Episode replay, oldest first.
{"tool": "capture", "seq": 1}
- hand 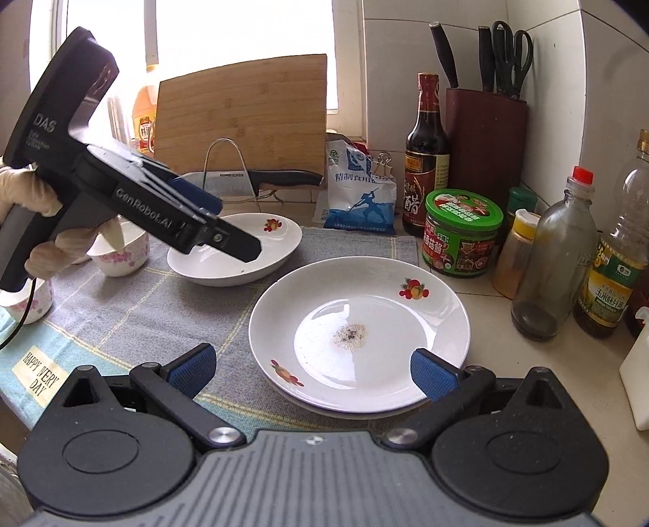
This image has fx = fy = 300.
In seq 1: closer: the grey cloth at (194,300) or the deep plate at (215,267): The grey cloth.
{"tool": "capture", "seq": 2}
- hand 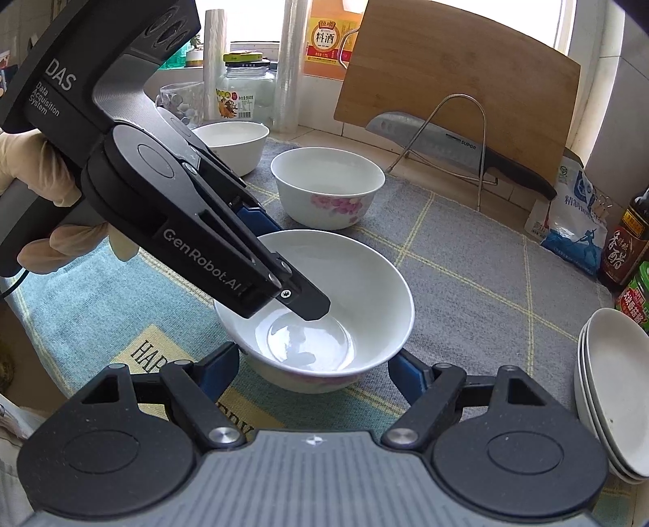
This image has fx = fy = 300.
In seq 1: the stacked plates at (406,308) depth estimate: 285 mm.
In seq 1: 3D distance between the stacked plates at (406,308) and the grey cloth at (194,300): 237 mm.
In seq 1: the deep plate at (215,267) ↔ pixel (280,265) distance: 91 mm.
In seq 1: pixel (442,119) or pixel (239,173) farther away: Pixel (239,173).
